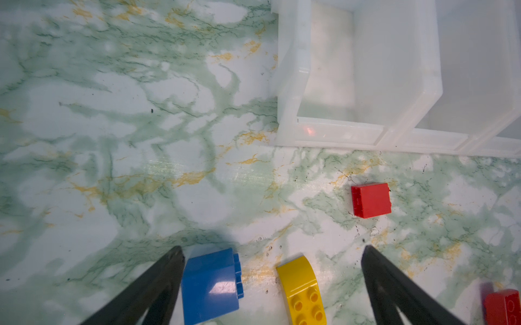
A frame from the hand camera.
Which side of the red lego near (x=371, y=201), left or right, should a spoon go if it must sit between the red lego near (x=371, y=201) and the blue lego near (x=212, y=291) in the picture? -> left
Would the red lego near (x=371, y=201) have to move rightward in the image to sit directly above or below the blue lego near (x=212, y=291)? -> no
If someone denied that the blue lego near (x=212, y=291) is nearer the camera than the red lego near (x=371, y=201), would they be wrong or right? -> wrong
